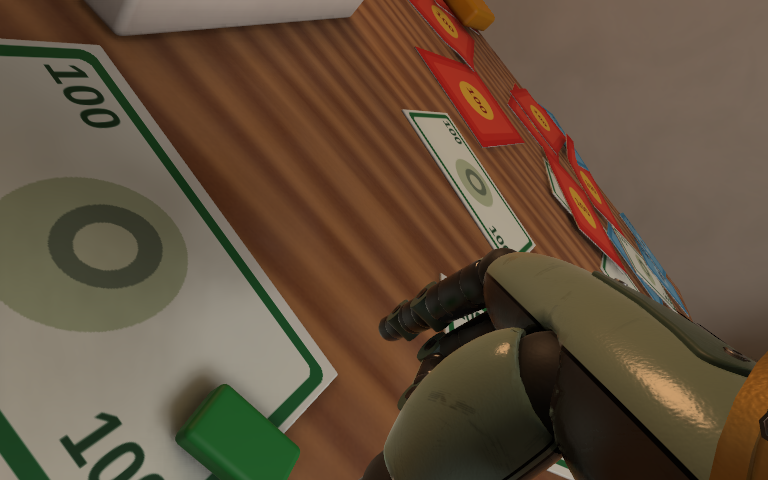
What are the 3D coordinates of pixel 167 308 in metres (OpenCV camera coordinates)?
(-0.093, 0.029, 0.181)

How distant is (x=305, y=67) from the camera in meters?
0.380

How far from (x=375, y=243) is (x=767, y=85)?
185.5 centimetres

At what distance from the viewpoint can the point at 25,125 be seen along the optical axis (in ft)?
0.586

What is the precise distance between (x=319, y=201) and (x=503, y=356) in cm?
23.6

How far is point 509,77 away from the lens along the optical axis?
1.134 meters

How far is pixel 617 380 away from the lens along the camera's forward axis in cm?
5.9

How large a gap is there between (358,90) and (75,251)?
1.061ft

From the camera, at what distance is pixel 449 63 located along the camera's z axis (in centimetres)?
74.2

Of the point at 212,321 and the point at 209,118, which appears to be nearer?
the point at 212,321

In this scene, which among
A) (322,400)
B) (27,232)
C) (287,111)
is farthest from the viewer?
(287,111)

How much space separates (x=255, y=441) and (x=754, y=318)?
7.880ft

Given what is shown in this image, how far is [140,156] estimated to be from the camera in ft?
0.689

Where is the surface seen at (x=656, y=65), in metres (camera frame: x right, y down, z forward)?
(1.000, -0.641, 1.551)

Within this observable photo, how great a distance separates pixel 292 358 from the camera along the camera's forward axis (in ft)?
0.694

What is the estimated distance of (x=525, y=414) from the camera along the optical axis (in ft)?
0.228

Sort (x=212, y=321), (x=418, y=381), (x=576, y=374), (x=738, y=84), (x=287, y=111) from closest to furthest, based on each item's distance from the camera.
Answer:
(x=576, y=374), (x=418, y=381), (x=212, y=321), (x=287, y=111), (x=738, y=84)

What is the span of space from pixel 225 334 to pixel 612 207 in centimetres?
128.3

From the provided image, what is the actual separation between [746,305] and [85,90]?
7.903 feet

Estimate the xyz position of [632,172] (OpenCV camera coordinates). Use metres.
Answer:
(1.027, -0.279, 1.746)

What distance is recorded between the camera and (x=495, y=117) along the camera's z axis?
2.546ft

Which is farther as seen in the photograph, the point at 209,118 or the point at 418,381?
the point at 209,118

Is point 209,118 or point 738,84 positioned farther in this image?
point 738,84
